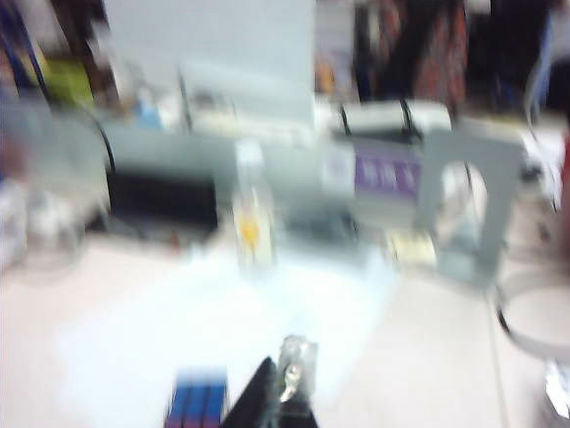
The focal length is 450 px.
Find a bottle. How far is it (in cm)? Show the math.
Position in the image: (252, 203)
Edges: (232, 204), (272, 203)
Size in the image = √((272 − 232)² + (204 − 203)²) = 40 px
Physical size ≈ 6.1 cm
Distance from the camera = focal length × physical size / size in the image = 450 × 6.1 / 40 = 68.6 cm
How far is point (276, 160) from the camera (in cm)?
82.3
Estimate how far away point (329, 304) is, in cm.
68.6
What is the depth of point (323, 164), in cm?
79.9
